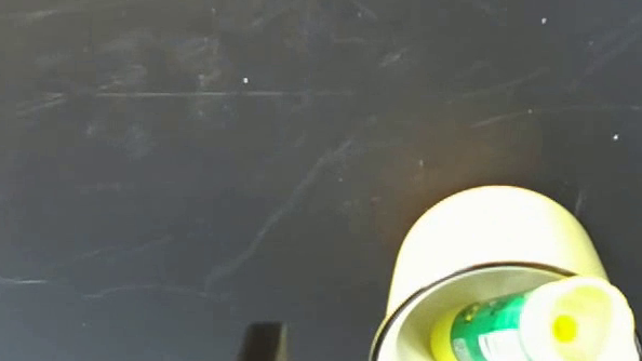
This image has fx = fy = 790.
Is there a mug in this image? Yes
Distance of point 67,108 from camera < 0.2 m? No
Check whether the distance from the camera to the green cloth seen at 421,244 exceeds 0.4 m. Green cloth not found
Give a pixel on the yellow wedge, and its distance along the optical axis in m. Not found
